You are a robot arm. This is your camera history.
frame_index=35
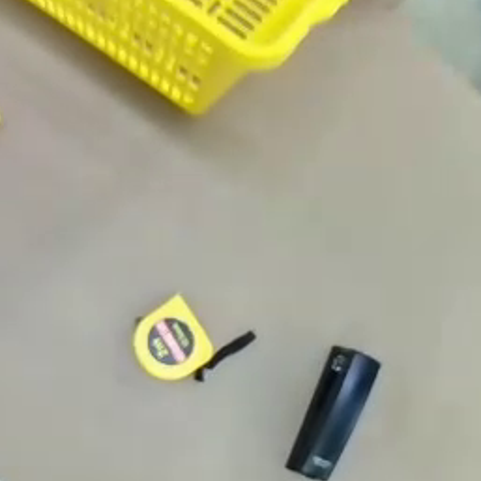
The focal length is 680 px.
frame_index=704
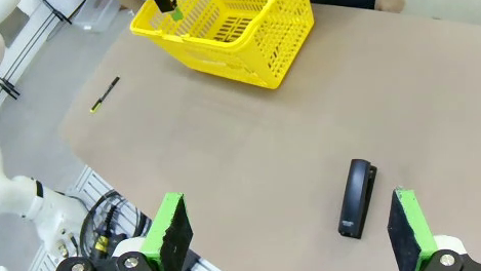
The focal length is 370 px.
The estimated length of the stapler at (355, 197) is 116 millimeters.
